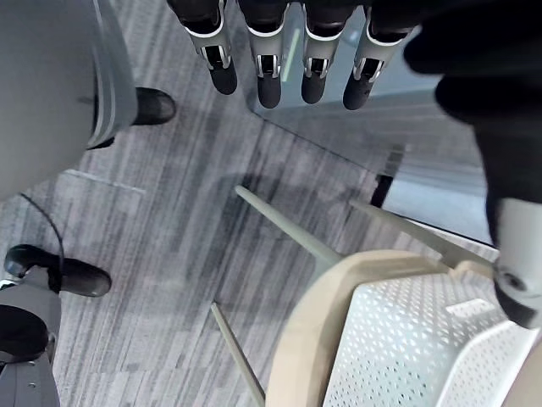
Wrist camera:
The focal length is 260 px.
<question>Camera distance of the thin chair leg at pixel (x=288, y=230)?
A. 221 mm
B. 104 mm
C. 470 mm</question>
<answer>C</answer>
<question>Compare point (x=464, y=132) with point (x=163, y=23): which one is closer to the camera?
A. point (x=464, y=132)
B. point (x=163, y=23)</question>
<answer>A</answer>
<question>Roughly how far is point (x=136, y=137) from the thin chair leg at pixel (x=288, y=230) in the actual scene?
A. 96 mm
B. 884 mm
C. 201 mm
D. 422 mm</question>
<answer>D</answer>
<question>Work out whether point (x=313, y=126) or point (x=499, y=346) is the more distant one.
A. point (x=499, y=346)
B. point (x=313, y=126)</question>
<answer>B</answer>
